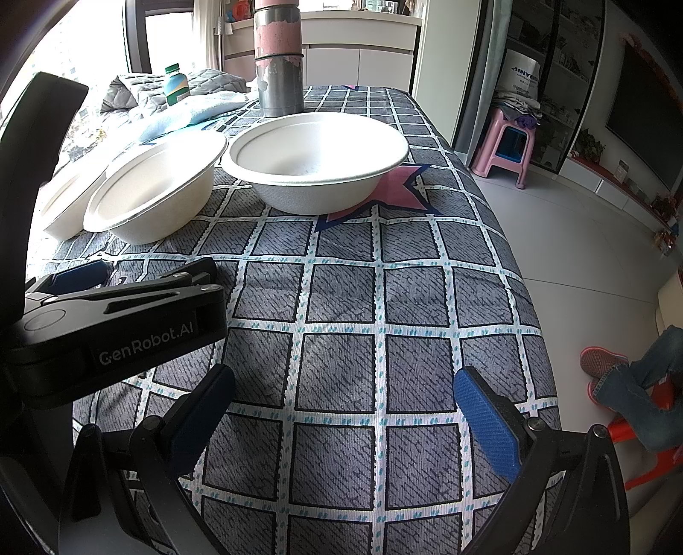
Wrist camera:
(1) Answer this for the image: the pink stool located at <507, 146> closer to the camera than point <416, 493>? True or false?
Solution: false
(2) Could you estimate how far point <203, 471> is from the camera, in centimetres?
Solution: Roughly 8.7cm.
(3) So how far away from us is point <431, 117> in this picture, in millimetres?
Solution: Looks like 1153mm.
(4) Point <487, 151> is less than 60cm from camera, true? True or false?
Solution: false
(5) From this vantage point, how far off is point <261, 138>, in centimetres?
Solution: Estimated at 19.4cm.
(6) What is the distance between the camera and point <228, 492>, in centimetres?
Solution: Around 8.3cm.
